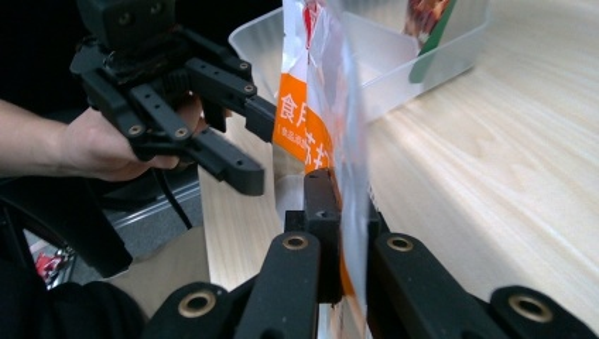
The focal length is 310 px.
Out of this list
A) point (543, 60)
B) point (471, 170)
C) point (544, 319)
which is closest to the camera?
point (544, 319)

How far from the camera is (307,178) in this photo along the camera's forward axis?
0.108 metres

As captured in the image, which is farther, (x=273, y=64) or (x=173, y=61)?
(x=273, y=64)

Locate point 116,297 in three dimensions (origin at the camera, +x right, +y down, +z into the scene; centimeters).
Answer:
(-20.4, 14.2, 34.2)

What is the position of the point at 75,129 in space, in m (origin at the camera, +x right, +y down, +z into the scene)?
(-0.159, -0.030, 0.217)

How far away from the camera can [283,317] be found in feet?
0.165

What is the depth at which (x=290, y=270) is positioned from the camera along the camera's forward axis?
0.062 meters

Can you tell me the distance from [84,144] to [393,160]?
0.785 ft

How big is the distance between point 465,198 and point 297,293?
212 mm

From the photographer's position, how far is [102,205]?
1182mm

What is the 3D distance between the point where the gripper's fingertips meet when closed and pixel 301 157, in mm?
41

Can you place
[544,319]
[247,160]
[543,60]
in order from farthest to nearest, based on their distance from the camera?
[543,60] > [247,160] > [544,319]

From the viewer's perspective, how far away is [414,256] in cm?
6.6

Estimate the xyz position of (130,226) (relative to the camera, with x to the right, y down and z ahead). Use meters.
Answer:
(-0.675, 0.226, 1.226)

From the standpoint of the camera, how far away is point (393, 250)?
6.8 centimetres

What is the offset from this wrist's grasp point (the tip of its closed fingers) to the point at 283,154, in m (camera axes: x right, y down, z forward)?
(-0.017, -0.017, 0.053)

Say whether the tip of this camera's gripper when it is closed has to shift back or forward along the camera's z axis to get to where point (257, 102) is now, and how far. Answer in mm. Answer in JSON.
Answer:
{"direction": "forward", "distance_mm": 70}

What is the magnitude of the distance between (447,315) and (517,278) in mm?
175

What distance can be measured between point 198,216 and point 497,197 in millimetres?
1092

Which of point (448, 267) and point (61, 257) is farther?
point (61, 257)

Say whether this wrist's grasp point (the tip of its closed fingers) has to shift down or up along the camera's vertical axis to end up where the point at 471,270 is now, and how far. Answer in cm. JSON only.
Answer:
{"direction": "down", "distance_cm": 5.5}

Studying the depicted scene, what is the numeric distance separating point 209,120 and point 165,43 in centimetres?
5.8

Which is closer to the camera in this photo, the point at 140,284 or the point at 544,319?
the point at 544,319

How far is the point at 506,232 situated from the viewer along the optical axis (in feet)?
0.664

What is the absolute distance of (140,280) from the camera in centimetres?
36.0

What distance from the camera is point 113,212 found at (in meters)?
1.272

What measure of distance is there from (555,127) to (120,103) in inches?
12.47
